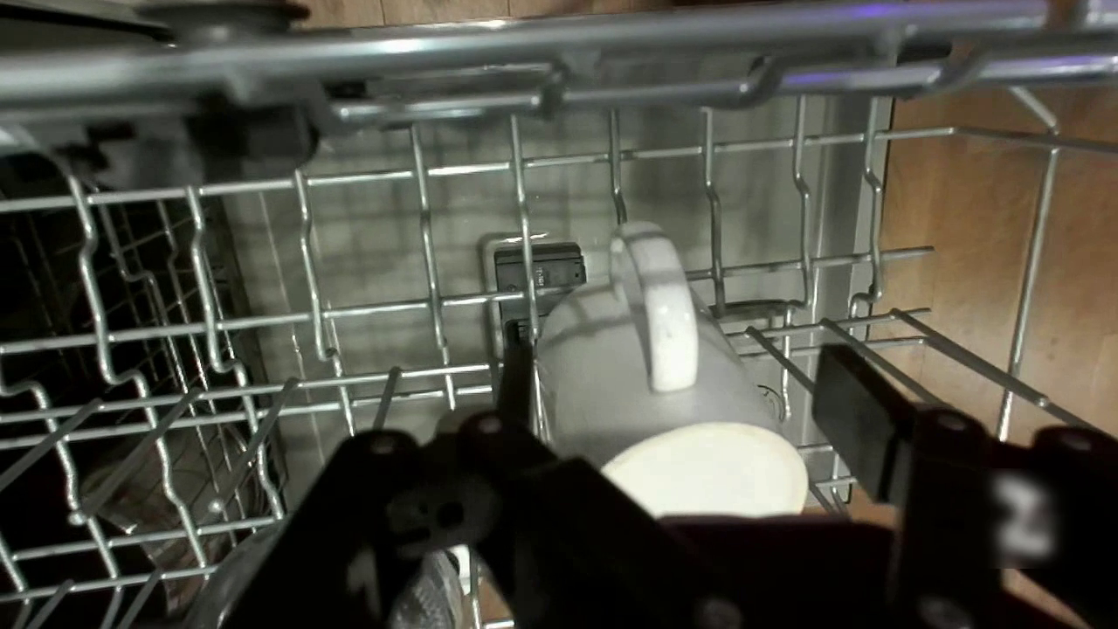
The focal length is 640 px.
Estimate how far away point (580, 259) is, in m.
0.691
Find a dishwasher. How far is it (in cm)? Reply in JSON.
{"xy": [250, 164], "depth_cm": 10.6}
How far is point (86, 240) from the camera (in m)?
0.252
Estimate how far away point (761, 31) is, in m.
0.082
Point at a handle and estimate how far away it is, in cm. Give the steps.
Pixel: (646, 269)
Endpoints: (627, 223), (687, 387)
Size in the image = sqrt((687 - 627)**2 + (387 - 223)**2) = 175 px
Actual size ~ 5.9 cm
Depth = focal length * actual size / size in the image = 640 * 5.9 / 175 = 21.6 cm
